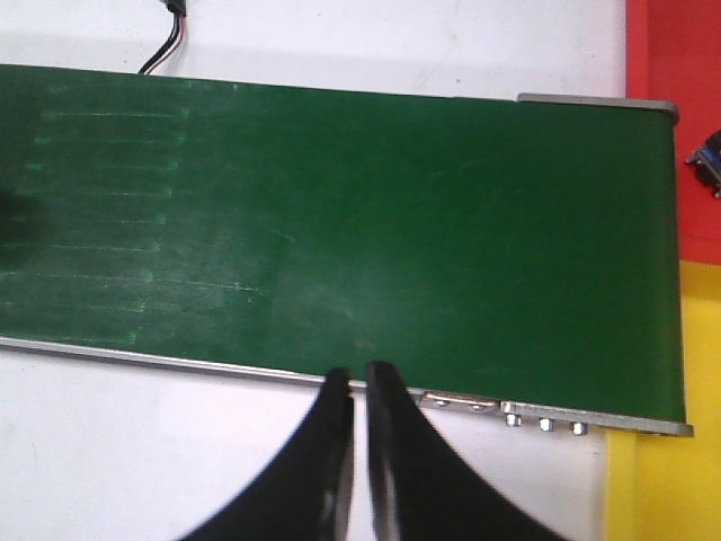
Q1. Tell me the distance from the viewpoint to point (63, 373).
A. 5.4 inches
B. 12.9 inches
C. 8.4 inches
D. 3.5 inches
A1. B

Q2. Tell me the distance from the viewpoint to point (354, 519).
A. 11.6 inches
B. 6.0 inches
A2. A

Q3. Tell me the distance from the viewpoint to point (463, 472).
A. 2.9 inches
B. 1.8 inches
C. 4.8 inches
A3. A

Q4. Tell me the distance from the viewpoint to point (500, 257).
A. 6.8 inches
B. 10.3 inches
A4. B

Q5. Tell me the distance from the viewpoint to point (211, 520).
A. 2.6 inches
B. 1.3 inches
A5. A

